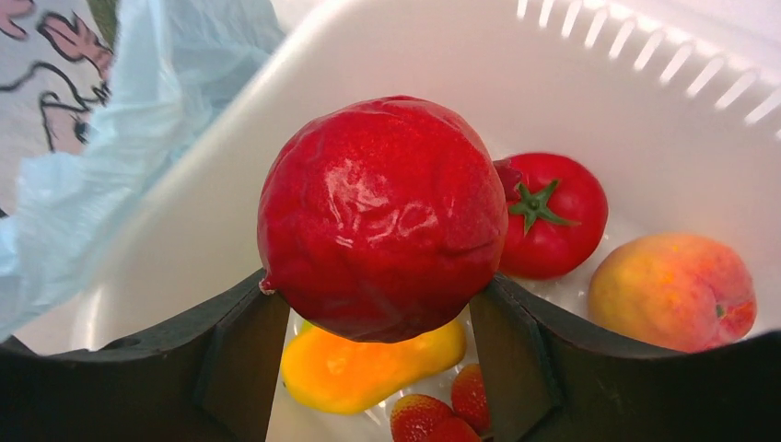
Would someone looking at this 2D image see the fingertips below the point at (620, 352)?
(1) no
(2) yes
1

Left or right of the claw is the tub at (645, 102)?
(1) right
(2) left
1

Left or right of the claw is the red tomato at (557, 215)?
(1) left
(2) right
2

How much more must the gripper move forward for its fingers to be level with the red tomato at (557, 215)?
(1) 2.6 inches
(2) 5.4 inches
1

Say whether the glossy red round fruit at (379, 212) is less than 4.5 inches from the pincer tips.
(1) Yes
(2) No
1

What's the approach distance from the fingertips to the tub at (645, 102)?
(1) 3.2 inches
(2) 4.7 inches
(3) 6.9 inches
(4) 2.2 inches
1

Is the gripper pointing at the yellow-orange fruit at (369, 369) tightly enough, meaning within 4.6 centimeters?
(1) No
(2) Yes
1

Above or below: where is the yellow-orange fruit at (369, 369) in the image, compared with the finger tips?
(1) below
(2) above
1

